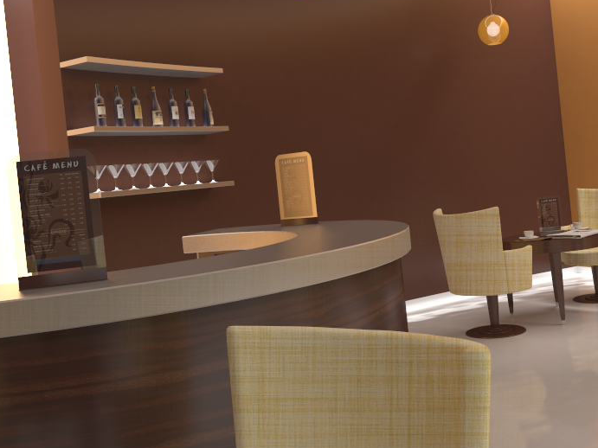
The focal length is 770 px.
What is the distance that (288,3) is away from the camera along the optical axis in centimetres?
670

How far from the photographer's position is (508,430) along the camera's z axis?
3.85 metres

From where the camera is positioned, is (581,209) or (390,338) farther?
(581,209)

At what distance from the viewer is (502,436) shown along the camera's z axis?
12.4ft

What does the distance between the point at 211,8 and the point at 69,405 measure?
4.50 m

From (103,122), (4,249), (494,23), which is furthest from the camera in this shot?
(494,23)

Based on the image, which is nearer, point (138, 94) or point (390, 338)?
point (390, 338)

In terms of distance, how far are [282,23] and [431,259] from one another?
2.73 meters

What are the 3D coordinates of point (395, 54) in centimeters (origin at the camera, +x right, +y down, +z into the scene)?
(94, -166, 740)

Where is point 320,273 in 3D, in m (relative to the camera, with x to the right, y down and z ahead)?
(0.07, 0.16, 2.57)

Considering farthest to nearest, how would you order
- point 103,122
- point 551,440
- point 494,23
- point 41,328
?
1. point 494,23
2. point 103,122
3. point 551,440
4. point 41,328

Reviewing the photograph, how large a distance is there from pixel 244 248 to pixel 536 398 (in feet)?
6.04

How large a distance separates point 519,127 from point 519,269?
112 inches

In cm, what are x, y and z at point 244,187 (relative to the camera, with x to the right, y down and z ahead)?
(-44, -30, 634)

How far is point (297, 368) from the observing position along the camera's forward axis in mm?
1823

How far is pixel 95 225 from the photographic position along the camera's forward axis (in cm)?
244

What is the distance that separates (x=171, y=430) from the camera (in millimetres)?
2334

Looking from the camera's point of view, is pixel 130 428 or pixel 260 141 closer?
pixel 130 428

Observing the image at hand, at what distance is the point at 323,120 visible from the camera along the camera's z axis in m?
6.91

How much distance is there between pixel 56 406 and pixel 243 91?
442cm

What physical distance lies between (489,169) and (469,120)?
0.56m

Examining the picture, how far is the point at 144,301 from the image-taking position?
2247 mm

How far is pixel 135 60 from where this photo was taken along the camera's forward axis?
220 inches
